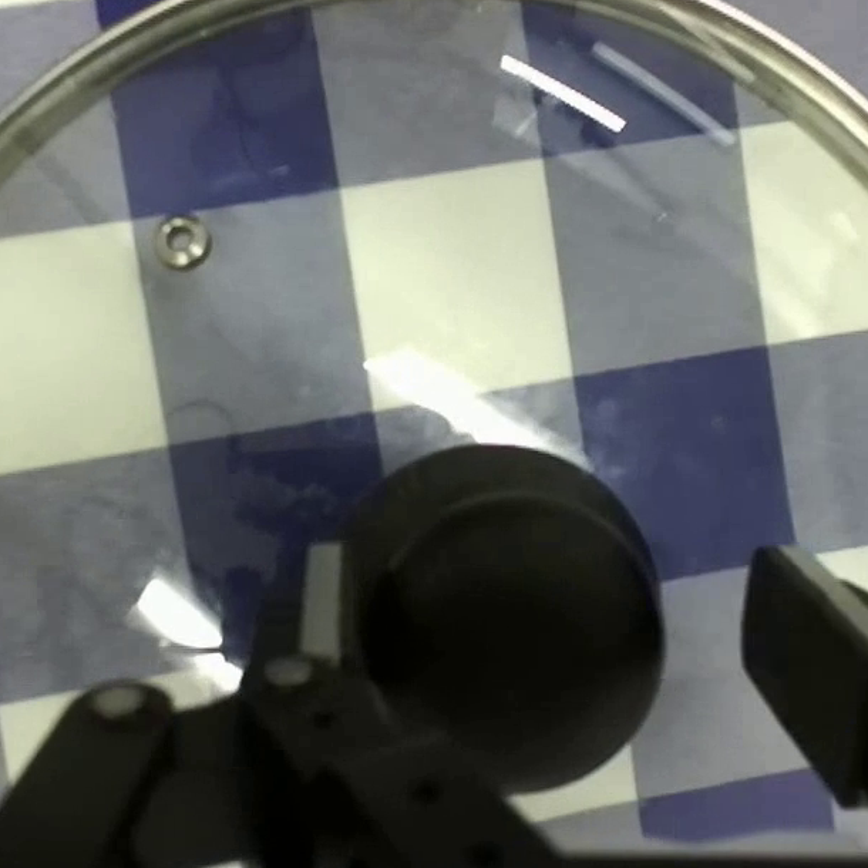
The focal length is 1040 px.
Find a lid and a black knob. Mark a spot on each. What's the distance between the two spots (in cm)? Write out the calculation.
Lid: pixel (426, 316), depth ≈ 20.5 cm
Black knob: pixel (512, 626), depth ≈ 15.3 cm
Offset in the image plane ≈ 5.5 cm
Depth offset = 20.5 − 15.3 = 5.2 cm
Total distance = √(offset in the image plane² + depth offset²) = √(5.5² + 5.2²) = 7.6 cm
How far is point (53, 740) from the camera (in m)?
0.110
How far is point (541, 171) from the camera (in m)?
0.205
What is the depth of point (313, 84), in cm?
20.0
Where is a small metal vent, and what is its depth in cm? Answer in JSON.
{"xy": [185, 239], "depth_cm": 20.0}
